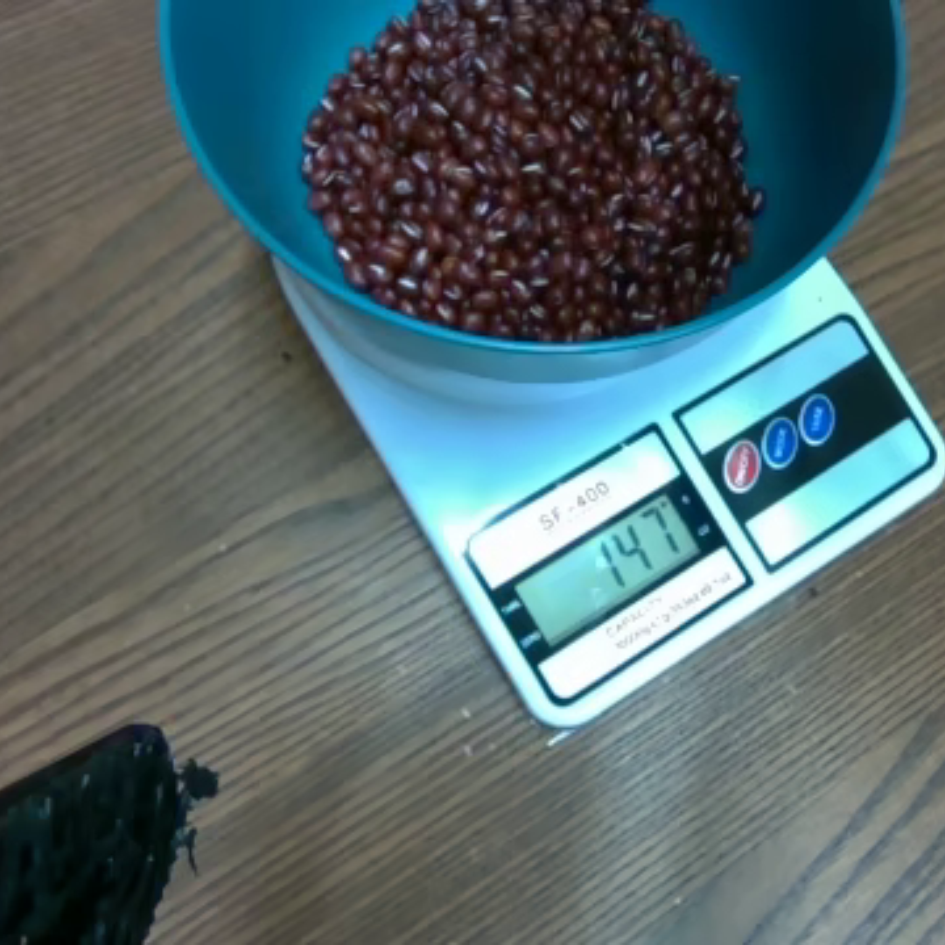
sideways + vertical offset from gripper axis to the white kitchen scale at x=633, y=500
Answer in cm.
right by 1.0, down by 4.4

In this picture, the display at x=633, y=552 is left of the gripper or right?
right

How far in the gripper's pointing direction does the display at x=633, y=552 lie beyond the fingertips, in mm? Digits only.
141

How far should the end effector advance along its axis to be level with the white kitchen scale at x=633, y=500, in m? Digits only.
0.150

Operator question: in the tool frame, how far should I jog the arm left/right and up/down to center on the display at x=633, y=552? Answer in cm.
right by 1.0, down by 5.7

